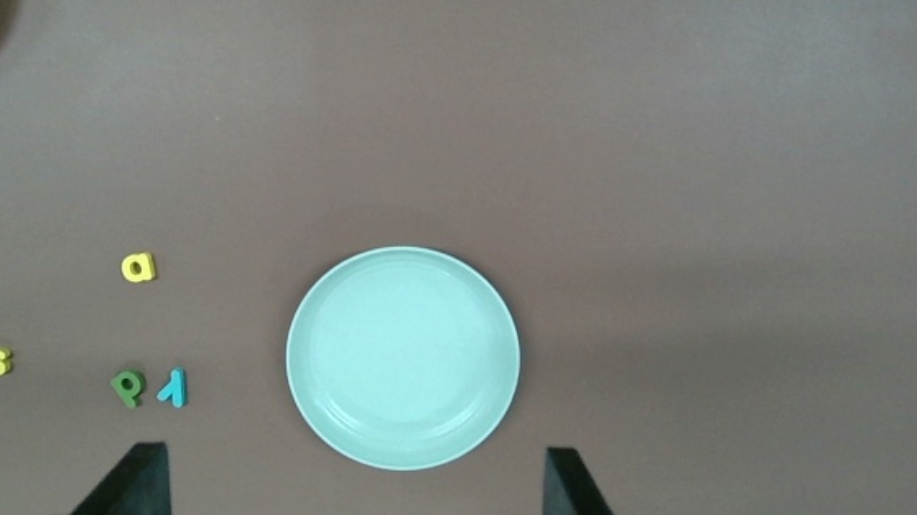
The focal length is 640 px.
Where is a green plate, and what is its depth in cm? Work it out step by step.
Pixel: (400, 356)
Endpoints: (285, 358), (521, 358)
Size in pixels = 521 - 285 = 236 px
True size ≈ 20.0 cm
Distance = focal length * true size / size in pixels = 640 * 20.0 / 236 = 54.2 cm
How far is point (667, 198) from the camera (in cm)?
53.9
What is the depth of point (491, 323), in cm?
54.7
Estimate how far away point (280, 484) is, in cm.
58.7
